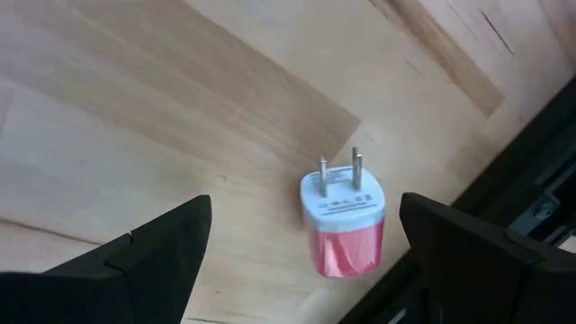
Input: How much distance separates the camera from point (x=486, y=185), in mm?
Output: The depth is 147 mm.
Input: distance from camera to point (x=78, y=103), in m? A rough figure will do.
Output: The camera is 0.09 m from point (x=78, y=103).
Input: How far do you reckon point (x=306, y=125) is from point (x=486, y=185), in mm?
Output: My estimate is 103 mm.
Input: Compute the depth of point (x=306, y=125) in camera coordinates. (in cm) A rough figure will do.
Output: Close to 11 cm.
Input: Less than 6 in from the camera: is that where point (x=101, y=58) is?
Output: yes
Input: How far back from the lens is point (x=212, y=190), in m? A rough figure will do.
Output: I'd say 0.12 m.
